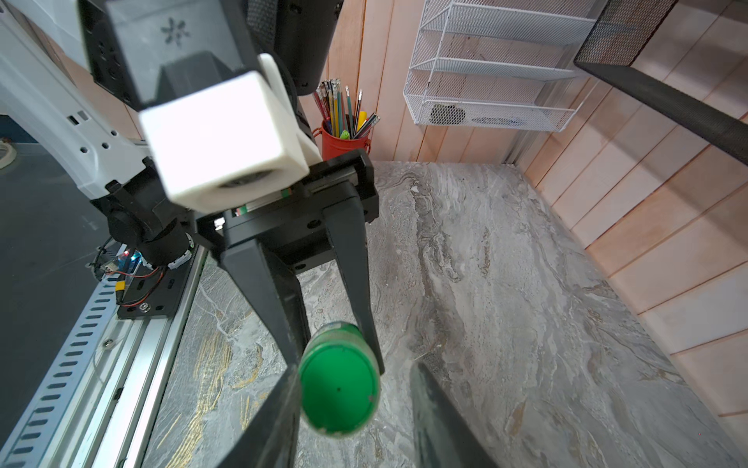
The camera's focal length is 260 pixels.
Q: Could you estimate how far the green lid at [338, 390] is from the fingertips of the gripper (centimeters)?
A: 0.9 centimeters
